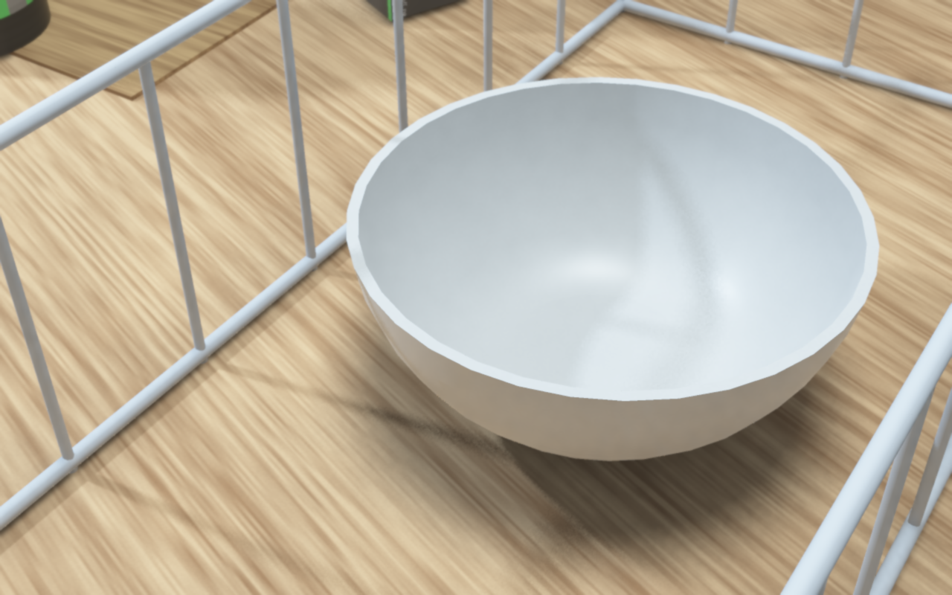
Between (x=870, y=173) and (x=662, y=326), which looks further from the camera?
(x=870, y=173)

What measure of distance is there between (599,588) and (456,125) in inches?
5.54

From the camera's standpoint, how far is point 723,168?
378 millimetres

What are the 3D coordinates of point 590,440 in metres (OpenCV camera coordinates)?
(0.027, 0.033, 0.296)

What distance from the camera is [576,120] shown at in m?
0.387

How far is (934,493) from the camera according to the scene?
324mm

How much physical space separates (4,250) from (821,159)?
21.1 cm

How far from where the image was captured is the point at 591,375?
0.358 meters

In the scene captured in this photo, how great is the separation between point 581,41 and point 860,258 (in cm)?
20.7

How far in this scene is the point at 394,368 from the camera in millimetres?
367

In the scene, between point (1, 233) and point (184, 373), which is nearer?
point (1, 233)

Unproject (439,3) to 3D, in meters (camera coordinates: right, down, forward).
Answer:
(-0.015, -0.120, 0.524)

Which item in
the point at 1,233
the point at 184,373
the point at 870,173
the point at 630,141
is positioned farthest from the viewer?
the point at 870,173

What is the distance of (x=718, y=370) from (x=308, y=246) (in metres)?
0.129

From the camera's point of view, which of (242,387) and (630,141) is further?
(630,141)

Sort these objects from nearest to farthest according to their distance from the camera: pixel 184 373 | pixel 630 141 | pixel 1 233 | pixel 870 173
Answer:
pixel 1 233 < pixel 184 373 < pixel 630 141 < pixel 870 173

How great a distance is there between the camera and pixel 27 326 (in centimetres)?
30.4

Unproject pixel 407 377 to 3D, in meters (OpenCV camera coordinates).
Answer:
(-0.019, 0.023, 0.364)

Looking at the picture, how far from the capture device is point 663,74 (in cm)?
48.8

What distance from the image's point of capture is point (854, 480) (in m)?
0.200

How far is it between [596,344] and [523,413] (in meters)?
0.081

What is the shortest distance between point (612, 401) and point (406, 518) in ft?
0.239

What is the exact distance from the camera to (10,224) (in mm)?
419
